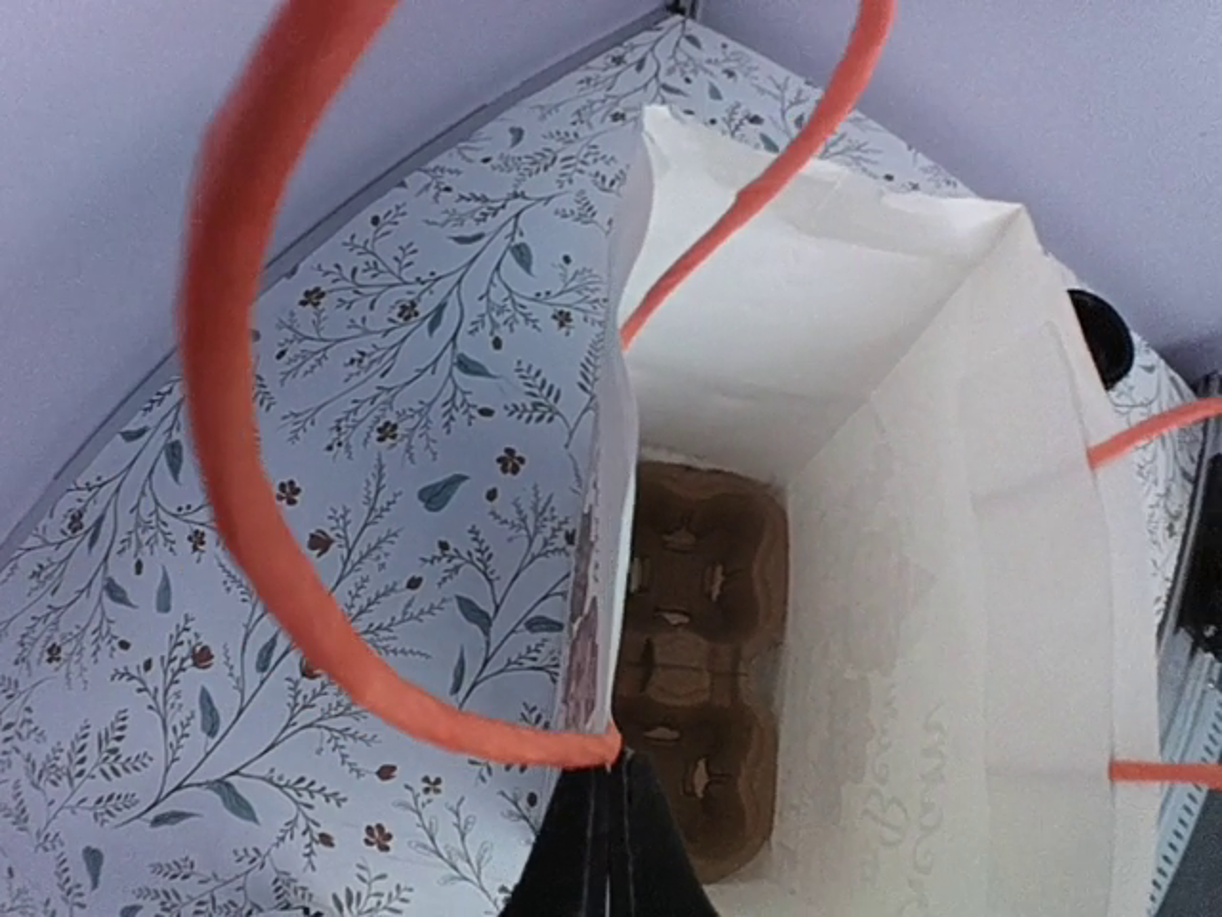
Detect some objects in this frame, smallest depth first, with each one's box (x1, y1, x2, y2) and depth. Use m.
brown cardboard cup holder: [615, 462, 789, 883], 0.344 m
black cylindrical object: [1069, 288, 1136, 390], 0.429 m

